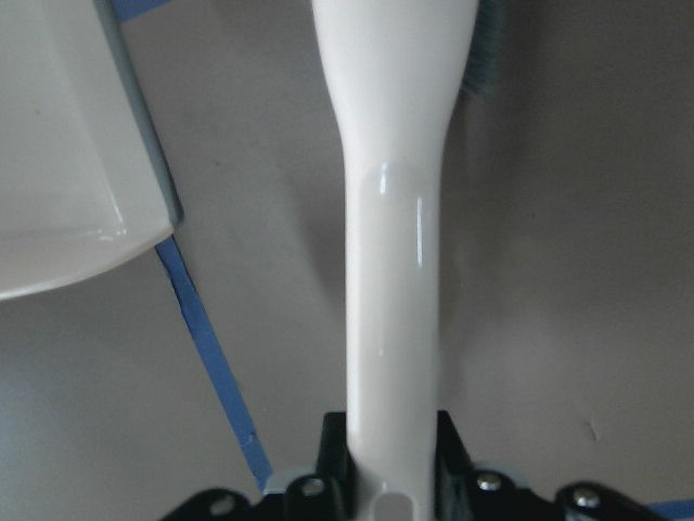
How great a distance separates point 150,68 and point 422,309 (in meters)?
0.125

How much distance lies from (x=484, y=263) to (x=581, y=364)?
0.055 metres

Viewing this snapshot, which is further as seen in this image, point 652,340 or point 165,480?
point 165,480

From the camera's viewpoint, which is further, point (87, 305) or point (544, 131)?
point (87, 305)

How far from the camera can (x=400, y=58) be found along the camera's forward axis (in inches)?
4.62

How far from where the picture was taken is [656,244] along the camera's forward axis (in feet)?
0.556

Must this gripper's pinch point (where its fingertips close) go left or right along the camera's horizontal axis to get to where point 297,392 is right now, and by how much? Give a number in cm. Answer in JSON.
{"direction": "left", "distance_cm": 3.4}

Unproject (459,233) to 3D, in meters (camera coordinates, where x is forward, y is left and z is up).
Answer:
(0.178, -0.037, 0.008)

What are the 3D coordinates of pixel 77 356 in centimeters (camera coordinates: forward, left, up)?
(22.1, 12.2, -4.4)

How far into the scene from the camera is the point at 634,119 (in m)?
0.157

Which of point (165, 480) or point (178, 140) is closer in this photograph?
point (178, 140)

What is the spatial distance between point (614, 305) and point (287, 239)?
12.1cm

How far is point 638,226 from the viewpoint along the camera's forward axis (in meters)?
0.168

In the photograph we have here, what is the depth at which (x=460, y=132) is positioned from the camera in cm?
16.6

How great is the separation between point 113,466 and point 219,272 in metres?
0.124

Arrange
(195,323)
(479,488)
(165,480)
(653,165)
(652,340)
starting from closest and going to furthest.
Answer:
(479,488) < (653,165) < (652,340) < (195,323) < (165,480)

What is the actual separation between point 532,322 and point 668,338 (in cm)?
4.8

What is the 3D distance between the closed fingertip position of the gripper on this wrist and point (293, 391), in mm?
64

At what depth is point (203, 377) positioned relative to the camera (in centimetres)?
21.6

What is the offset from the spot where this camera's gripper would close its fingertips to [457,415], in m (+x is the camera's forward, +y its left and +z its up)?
(0.046, -0.032, -0.005)

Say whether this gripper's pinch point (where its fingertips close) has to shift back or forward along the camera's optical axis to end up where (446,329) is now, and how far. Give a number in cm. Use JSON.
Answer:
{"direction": "forward", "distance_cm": 3.2}

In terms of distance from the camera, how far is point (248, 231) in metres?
0.188

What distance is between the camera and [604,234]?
17.1cm

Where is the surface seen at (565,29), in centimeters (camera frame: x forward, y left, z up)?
(15.1, -6.4, 6.9)

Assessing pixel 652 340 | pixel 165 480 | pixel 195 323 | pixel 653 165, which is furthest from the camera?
pixel 165 480

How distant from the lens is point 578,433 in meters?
0.200

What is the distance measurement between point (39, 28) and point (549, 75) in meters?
0.170
